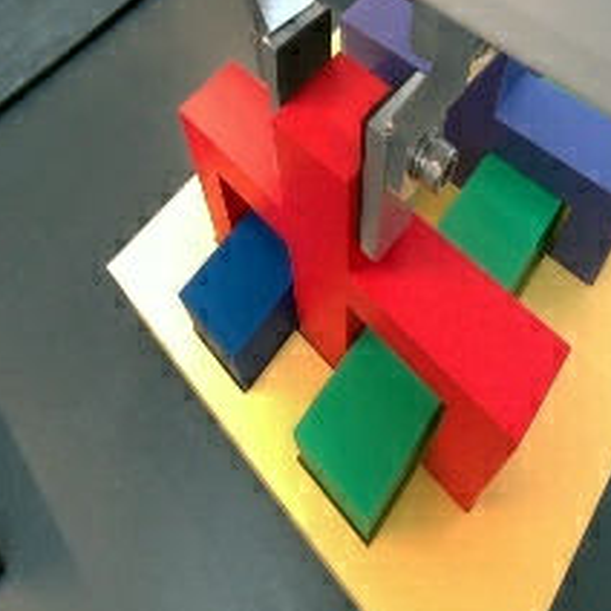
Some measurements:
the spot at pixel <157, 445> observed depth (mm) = 259
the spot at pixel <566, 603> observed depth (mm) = 207
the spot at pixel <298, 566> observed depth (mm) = 227
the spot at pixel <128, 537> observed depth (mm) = 242
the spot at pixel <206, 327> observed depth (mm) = 192
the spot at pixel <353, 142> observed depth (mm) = 129
